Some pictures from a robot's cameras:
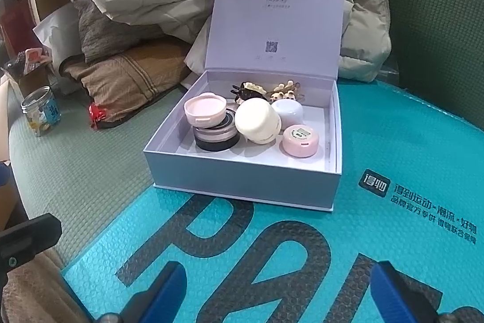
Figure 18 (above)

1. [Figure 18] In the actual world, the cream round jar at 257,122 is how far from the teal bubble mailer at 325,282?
Close to 198 mm.
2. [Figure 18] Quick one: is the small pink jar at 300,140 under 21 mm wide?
no
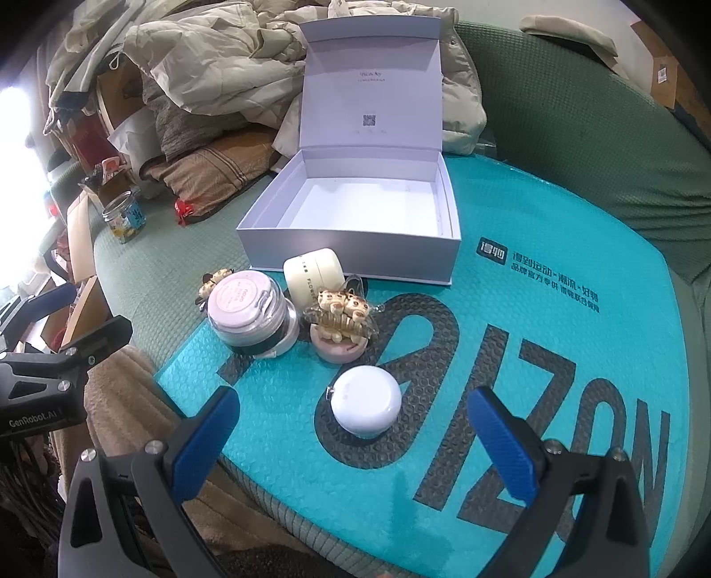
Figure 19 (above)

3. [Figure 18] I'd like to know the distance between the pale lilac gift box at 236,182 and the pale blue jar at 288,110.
About 142 mm, straight-line.
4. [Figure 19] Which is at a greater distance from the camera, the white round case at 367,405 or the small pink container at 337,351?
I'd go with the small pink container.
